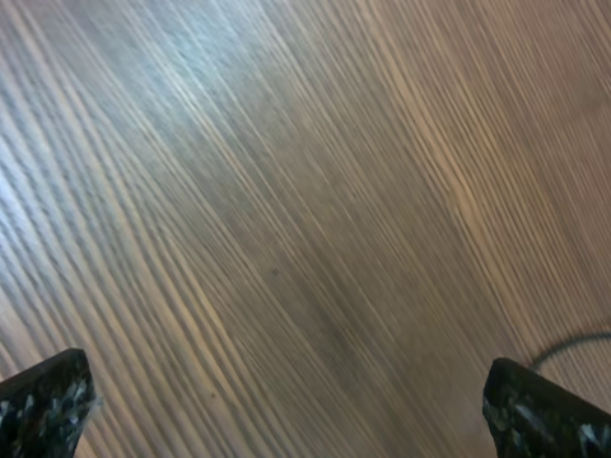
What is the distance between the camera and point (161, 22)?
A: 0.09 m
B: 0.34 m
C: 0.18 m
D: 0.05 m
C
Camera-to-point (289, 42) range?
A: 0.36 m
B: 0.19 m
B
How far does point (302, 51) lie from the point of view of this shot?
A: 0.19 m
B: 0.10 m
A
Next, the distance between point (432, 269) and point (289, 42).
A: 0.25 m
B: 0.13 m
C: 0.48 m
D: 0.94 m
B
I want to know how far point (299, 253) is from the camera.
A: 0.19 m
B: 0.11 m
A
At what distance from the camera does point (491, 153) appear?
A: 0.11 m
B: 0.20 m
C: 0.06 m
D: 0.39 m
B
